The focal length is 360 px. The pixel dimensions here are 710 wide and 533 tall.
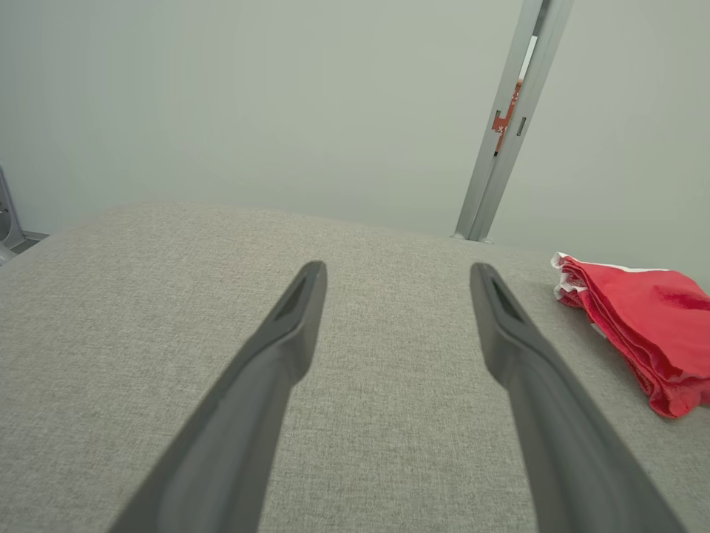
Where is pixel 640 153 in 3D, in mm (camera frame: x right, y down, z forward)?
(566, -224, 651)

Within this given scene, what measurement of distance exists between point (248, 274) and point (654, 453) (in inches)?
13.12

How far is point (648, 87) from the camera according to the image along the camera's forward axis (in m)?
0.589

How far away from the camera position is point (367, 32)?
596 millimetres

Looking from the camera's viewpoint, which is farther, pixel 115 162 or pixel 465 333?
pixel 115 162

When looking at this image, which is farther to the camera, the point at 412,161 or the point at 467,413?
the point at 412,161

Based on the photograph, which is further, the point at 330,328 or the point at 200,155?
the point at 200,155

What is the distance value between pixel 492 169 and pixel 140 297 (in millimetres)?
641

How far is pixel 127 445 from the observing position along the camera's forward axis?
0.199 m

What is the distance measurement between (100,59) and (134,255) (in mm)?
546

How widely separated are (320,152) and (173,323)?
519 mm

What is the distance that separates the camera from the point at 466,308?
32.1 cm

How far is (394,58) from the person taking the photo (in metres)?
0.613

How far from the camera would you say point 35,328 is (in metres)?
0.261

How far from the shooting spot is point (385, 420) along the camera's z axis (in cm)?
22.3

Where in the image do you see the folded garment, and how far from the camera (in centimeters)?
(677, 341), 25.5 centimeters

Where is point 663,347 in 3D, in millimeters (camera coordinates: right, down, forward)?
(225, 60, 242)

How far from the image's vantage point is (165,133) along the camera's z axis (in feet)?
2.370
